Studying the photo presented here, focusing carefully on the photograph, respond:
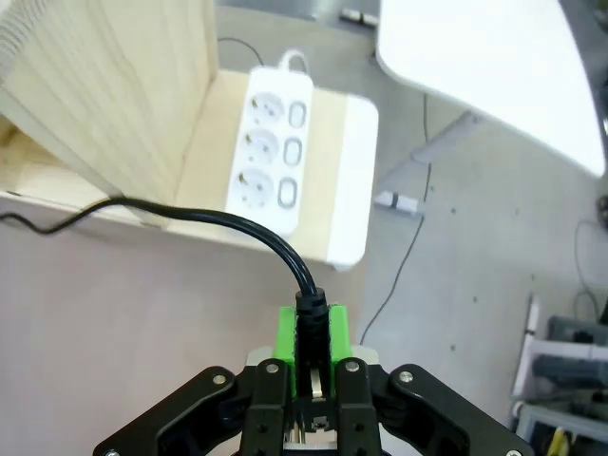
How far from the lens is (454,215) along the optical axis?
4.747ft

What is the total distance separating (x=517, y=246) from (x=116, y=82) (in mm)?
1783

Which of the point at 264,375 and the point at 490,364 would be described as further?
the point at 490,364

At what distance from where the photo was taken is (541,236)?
154.3 cm

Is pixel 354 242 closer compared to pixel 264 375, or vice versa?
pixel 264 375

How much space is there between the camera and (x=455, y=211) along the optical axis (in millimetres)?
1451

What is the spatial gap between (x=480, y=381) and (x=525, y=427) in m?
0.354

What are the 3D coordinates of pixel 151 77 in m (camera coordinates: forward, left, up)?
(0.195, 0.101, 0.104)

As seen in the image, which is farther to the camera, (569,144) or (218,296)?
(569,144)

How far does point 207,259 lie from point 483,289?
1.409 metres

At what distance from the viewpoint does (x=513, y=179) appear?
1.556 meters

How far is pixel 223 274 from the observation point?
385mm

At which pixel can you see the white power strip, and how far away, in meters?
(275, 161), 0.321 meters

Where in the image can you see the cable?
(212, 217)

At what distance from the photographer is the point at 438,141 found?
0.813m

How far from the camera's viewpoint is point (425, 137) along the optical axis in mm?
1507

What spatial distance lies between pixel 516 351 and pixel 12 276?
6.115 feet

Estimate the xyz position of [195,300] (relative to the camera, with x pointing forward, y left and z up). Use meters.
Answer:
(0.375, 0.125, -0.074)

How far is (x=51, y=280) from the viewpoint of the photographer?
34.3cm
